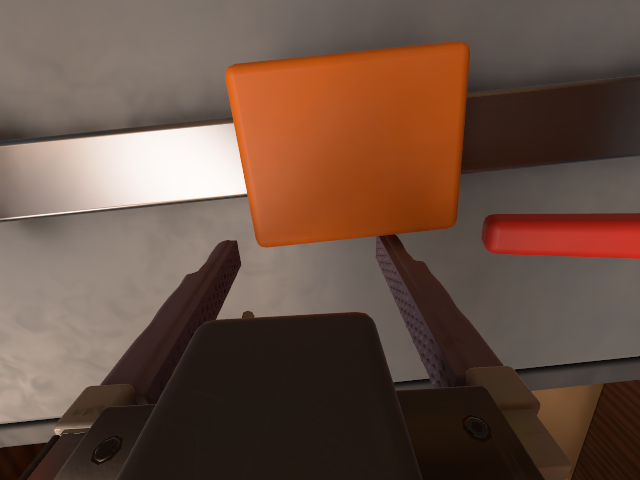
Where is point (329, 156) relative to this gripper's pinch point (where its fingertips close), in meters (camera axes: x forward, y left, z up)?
(-0.045, -0.011, 0.042)

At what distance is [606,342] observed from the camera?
0.281m

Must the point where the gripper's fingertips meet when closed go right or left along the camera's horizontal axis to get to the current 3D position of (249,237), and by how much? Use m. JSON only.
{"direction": "left", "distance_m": 0.049}

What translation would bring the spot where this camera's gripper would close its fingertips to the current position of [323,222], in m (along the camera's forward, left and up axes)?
(-0.035, -0.009, 0.014)

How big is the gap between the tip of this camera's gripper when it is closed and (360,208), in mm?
49

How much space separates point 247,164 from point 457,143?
92 mm

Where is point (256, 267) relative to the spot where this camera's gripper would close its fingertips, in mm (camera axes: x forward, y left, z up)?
(69, 46, -18)

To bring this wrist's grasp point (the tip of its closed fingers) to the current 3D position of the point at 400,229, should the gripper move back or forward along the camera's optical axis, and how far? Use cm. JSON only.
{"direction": "back", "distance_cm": 3.2}

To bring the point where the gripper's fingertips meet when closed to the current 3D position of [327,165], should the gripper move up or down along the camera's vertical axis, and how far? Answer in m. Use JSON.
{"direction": "up", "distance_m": 0.038}

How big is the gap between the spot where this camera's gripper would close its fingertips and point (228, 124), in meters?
0.090

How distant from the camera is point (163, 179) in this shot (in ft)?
0.596

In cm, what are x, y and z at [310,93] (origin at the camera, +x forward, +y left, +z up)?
(11.4, 0.4, 5.9)

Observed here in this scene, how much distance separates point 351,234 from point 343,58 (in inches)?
2.89

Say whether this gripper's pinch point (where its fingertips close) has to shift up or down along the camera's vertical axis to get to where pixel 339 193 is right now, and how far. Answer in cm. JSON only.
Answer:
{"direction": "up", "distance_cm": 2.6}

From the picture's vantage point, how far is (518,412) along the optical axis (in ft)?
0.212

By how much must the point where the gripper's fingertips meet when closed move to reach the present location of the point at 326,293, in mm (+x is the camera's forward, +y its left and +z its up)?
(80, -13, -42)

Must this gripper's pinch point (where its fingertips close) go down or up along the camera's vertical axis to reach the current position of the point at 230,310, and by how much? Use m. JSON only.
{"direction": "down", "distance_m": 0.057}

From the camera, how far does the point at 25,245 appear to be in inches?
8.76

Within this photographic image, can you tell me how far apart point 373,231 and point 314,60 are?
7.6 centimetres

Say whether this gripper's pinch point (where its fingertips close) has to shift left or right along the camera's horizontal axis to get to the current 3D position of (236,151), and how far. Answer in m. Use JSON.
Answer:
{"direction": "left", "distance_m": 0.045}
